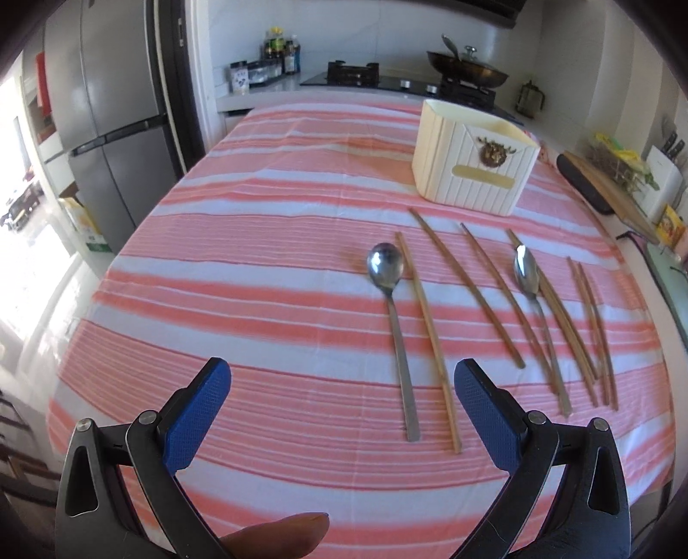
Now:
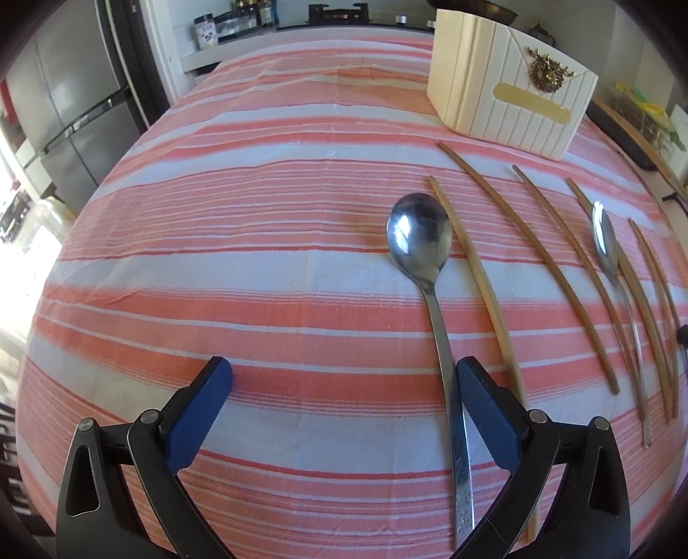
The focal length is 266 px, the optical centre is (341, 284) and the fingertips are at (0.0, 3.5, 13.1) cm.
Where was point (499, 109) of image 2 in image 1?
[456, 183]
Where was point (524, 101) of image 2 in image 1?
[475, 175]
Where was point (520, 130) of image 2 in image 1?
[473, 196]
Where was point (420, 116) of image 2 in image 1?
[402, 186]
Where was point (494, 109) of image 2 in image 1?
[452, 183]
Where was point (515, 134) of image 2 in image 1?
[469, 199]
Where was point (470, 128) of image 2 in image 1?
[435, 196]
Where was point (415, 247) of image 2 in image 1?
[381, 271]
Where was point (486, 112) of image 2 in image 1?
[446, 185]
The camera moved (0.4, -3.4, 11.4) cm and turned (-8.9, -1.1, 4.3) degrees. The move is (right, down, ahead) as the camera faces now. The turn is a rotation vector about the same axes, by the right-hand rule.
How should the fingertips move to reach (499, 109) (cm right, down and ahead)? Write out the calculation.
In image 1: (456, 183)
Lens distortion: too large to triangulate
Estimated depth: about 17.0 cm
Right of the camera: about 14.3 cm
Down from the camera: about -15.8 cm
From the fingertips = (right, down, depth) - fingertips = (14.3, -15.8, 17.0) - (0.0, 3.5, 13.1) = (14.3, -19.3, 3.9) cm
Between the fingers? no
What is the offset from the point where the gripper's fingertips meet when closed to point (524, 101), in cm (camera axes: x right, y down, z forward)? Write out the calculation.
In image 1: (475, 175)
Lens distortion: too large to triangulate
Estimated depth: about 15.4 cm
Right of the camera: about 16.7 cm
Down from the camera: about -16.6 cm
From the fingertips = (right, down, depth) - fingertips = (16.7, -16.6, 15.4) - (0.0, 3.5, 13.1) = (16.7, -20.1, 2.3) cm
Between the fingers? no
